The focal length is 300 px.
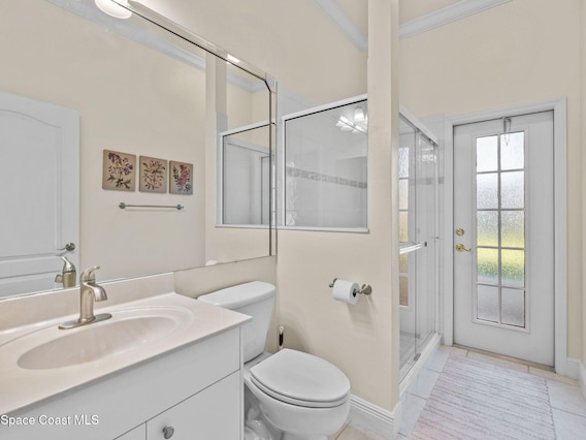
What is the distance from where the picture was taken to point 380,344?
162cm

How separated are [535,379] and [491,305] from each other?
58cm

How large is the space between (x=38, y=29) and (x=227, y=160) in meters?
0.94

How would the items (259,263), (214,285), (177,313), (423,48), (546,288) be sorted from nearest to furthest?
(177,313), (214,285), (259,263), (546,288), (423,48)

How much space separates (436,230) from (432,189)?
1.21ft

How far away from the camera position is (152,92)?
4.45 feet

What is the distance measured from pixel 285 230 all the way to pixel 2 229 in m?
1.36

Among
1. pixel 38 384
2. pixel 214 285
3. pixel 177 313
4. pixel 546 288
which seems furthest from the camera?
pixel 546 288

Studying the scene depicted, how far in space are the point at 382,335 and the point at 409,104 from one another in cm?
219

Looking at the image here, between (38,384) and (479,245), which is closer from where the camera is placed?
(38,384)

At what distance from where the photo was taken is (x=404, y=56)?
9.48 feet

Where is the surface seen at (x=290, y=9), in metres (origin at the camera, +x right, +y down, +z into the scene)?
(-0.02, -1.57, 2.25)

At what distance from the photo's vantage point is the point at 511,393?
6.64 ft

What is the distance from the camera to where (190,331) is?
969 millimetres

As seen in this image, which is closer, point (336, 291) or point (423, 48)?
point (336, 291)

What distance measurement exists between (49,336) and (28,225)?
0.39m

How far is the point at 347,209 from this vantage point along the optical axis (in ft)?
6.25

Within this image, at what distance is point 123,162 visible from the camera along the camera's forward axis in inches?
49.6

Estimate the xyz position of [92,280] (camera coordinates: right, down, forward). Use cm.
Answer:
(-71, 21, 105)

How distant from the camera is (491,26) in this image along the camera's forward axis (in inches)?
97.4

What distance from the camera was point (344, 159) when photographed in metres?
2.00

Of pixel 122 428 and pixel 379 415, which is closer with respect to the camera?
pixel 122 428

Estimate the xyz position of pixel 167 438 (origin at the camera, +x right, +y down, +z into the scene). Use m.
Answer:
(-0.36, 0.62, 0.85)
